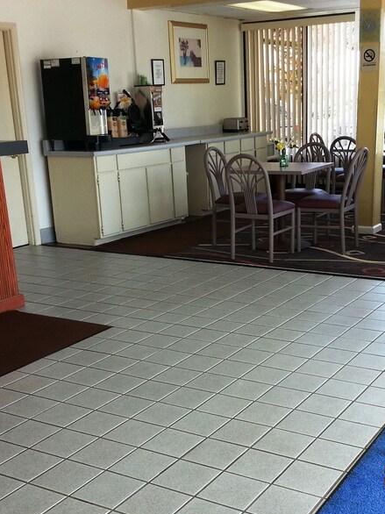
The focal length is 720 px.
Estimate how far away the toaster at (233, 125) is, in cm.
954.7
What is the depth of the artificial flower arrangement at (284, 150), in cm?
691.8
